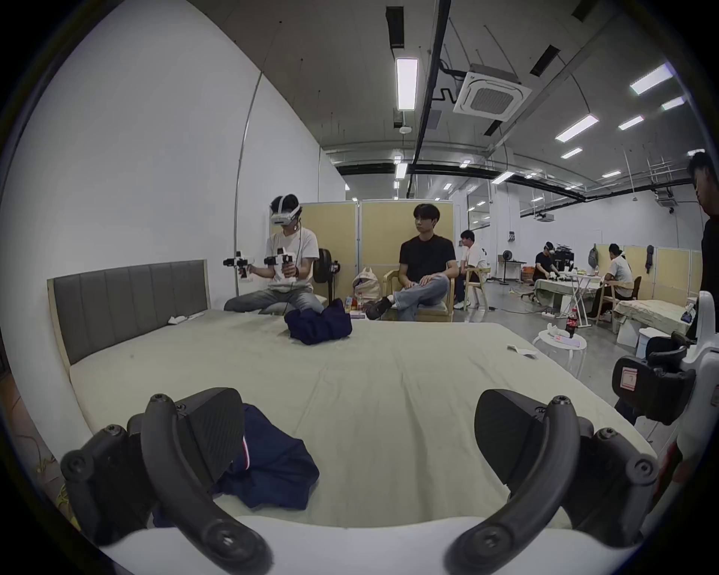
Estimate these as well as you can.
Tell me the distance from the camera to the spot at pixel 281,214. roughly 1.4 m
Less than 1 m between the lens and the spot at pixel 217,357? yes
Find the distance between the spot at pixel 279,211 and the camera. roughly 1.4 m
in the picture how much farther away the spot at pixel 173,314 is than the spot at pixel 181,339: roughly 0.2 m
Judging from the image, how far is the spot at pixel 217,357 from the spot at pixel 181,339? roughly 0.3 m
